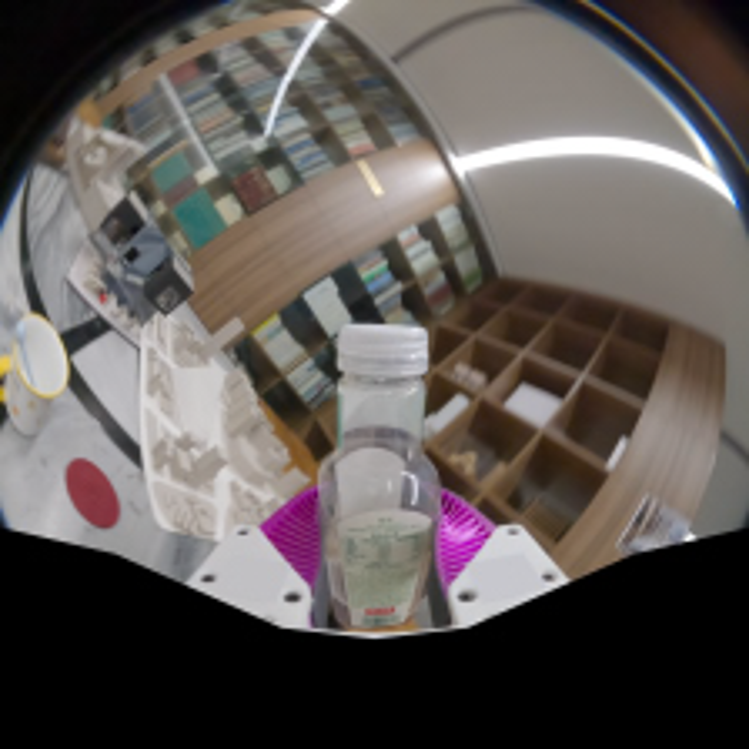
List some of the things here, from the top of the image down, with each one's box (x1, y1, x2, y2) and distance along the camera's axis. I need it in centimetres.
teal book: [174, 187, 227, 247]; 160.7 cm
bookshelf: [234, 237, 438, 458]; 231.6 cm
white plastic tray: [140, 314, 308, 542]; 48.4 cm

